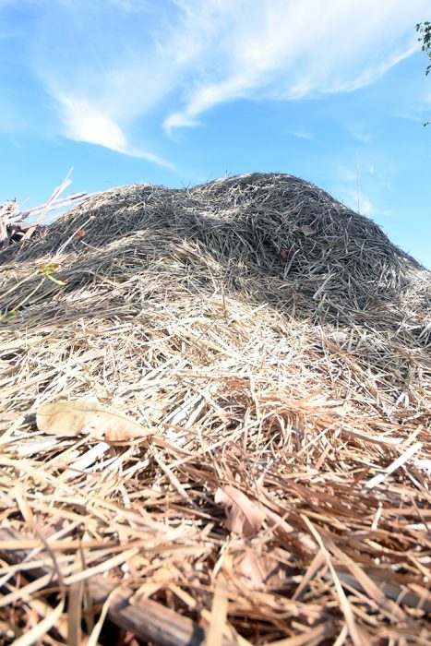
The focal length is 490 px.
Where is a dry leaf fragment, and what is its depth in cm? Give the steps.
Pixel: (87, 421)
Edges: (36, 413), (148, 431)
Size in pixels = sqrt((148 - 36)^2 + (431 - 413)^2) = 113 px
Actual size: about 14.0 cm
Depth = focal length * actual size / size in pixels = 490 * 14.0 / 113 = 60.7 cm
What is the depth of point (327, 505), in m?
0.514
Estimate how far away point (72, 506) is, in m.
0.509
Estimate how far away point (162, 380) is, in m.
0.719
